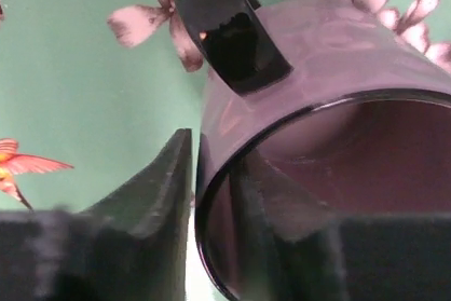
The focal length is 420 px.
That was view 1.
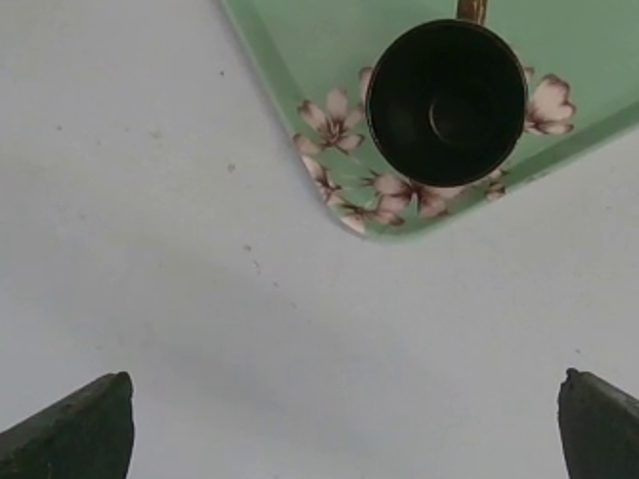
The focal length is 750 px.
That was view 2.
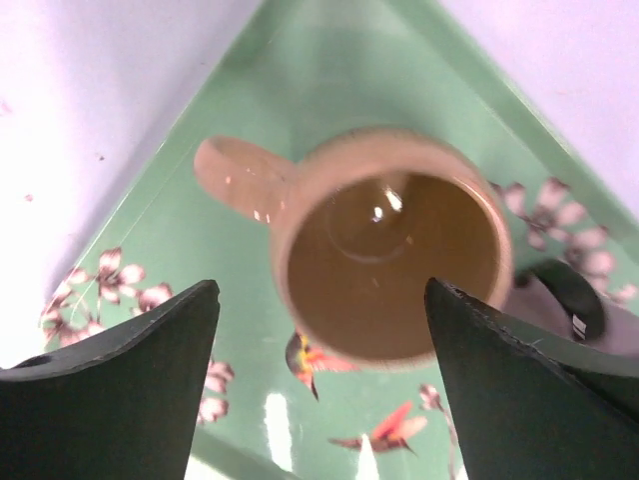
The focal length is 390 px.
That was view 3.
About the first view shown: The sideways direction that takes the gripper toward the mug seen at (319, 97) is right.
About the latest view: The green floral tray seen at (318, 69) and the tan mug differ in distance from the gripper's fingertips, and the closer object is the tan mug.
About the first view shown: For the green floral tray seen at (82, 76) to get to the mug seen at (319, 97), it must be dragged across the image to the right.
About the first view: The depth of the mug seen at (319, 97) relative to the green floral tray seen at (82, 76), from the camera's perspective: closer.
